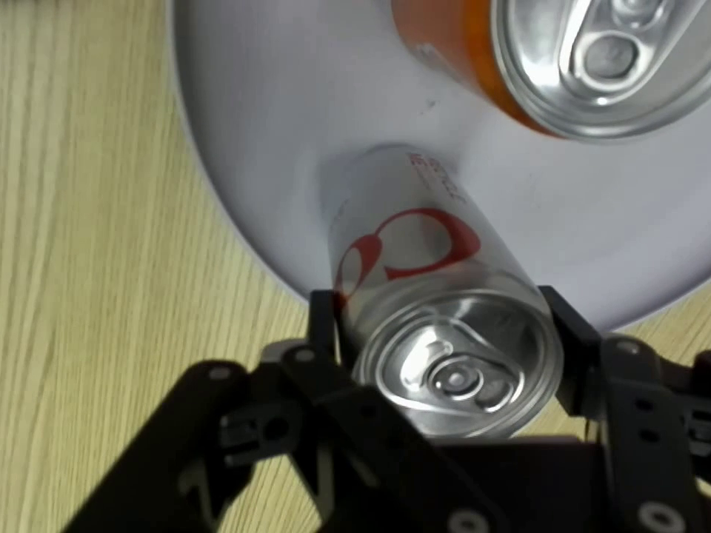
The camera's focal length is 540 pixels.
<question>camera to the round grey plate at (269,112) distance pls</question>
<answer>19.9 centimeters</answer>
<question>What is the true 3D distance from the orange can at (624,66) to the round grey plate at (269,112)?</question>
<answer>12.8 centimeters</answer>
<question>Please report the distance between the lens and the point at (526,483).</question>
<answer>8.7 centimeters</answer>
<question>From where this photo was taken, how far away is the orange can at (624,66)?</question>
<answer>10.4 centimeters</answer>
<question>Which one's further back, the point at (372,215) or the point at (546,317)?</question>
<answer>the point at (372,215)</answer>
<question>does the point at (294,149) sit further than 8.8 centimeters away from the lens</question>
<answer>yes</answer>
